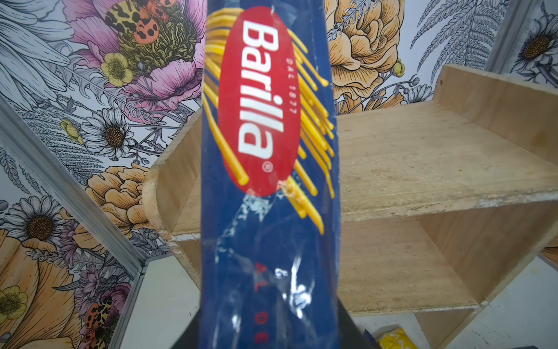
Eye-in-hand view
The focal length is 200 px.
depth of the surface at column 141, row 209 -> 61.6 centimeters
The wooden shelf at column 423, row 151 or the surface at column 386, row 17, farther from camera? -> the surface at column 386, row 17
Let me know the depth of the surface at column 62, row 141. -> 47.4 centimeters
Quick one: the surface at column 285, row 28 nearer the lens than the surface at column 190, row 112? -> yep
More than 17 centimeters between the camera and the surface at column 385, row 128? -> yep
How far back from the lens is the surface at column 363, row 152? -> 24.7 centimeters
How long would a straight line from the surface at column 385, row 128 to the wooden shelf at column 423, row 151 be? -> 6.6 centimeters
